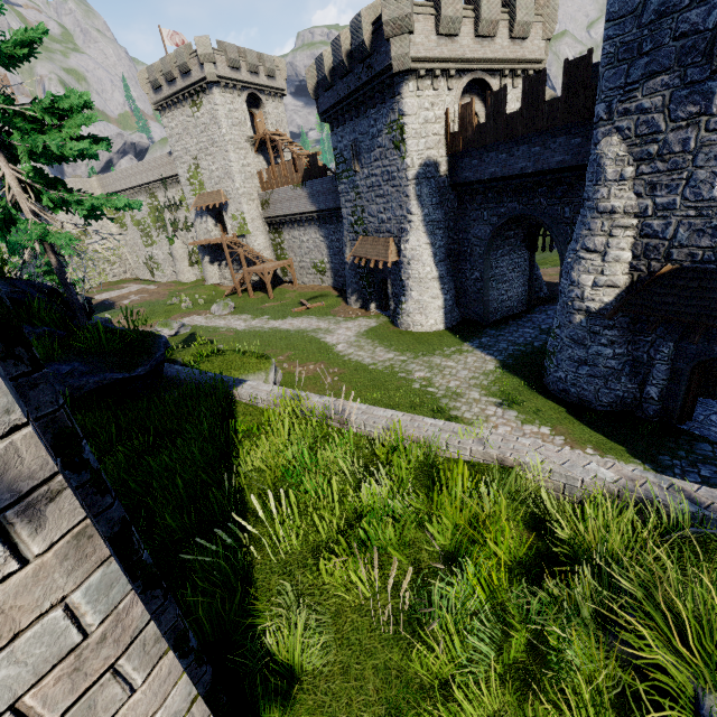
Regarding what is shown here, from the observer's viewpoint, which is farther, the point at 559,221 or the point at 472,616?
the point at 559,221

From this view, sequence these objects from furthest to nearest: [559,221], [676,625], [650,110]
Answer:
[559,221], [650,110], [676,625]

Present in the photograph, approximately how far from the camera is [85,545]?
46.7 inches

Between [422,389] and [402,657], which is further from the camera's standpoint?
[422,389]

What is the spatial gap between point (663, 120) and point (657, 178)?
58.5 inches

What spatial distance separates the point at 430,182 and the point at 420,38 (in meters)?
6.44

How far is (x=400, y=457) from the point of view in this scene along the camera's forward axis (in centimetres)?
502

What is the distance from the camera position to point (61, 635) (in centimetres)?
114

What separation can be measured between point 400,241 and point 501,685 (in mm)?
22471

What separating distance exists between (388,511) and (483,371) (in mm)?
14528

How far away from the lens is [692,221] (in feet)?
33.3

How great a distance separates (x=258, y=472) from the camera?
539cm

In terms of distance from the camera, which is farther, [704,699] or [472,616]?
[472,616]

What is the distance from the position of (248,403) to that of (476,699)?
6.16m

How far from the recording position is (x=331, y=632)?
3.24 metres

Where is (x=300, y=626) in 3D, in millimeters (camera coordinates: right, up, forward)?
(-520, -2418, 3230)

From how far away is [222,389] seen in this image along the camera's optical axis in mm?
7723

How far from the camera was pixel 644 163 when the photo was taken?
35.1 ft

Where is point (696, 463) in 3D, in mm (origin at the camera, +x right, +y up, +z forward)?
(9937, -3082, 10547)

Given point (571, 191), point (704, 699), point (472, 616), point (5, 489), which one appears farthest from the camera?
point (571, 191)

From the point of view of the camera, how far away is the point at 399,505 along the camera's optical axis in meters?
4.25

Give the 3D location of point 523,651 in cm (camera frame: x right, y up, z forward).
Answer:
(134, -238, 291)

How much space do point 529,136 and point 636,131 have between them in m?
6.68
